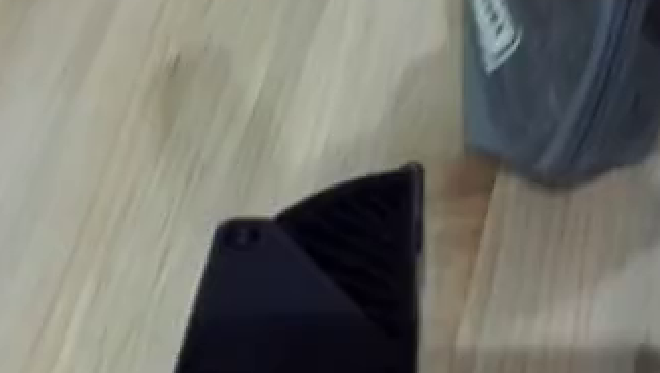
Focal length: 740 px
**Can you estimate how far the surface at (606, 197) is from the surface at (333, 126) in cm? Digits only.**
11.5

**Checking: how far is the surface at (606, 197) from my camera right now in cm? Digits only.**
28.1

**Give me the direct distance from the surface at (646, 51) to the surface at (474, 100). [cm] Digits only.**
7.0

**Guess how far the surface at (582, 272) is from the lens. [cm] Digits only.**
27.6

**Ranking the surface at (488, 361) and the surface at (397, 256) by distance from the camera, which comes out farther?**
surface at (488, 361)

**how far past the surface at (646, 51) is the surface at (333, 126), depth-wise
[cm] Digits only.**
8.0

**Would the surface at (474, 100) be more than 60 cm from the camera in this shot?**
nope

